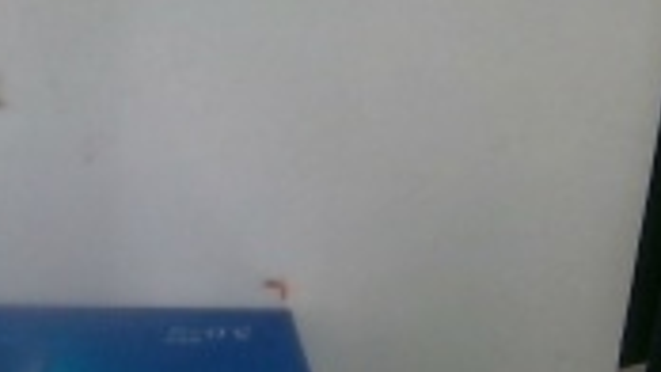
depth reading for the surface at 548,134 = 347 mm
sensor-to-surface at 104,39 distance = 306 mm
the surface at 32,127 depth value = 308 mm
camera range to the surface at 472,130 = 341 mm
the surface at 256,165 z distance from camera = 327 mm
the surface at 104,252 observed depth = 324 mm
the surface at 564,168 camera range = 351 mm
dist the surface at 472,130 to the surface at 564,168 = 40 mm
